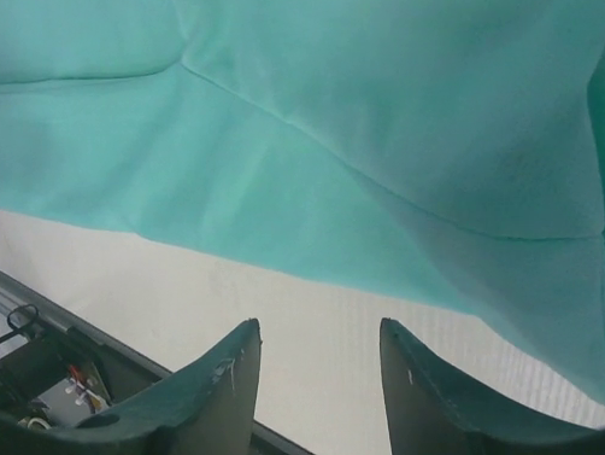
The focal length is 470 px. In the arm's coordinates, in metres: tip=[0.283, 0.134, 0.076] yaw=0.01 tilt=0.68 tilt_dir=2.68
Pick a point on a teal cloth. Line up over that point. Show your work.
Teal cloth: pixel (481, 147)
Spot straight below the gripper: (404, 254)
Offset right in the picture ≈ 0.023 m
Offset up in the picture ≈ 0.049 m
Picture right, in the arm's axes = (cos(yaw), sin(yaw)) = (cos(0.01), sin(0.01)) = (1.000, 0.010)
Picture up, in the arm's axes = (-sin(yaw), cos(yaw)) = (-0.010, 1.000)
Move = offset right × picture right + offset up × picture up = 0.023 × (1.000, 0.010) + 0.049 × (-0.010, 1.000) = (0.023, 0.049) m
New position = tip + move = (0.283, 0.134) + (0.023, 0.049) = (0.306, 0.183) m
Distance to move = √(0.023² + 0.049²) = 0.054 m
Lined up before moving (within 0.02 m)? 0.054 ≥ 0.02, so no
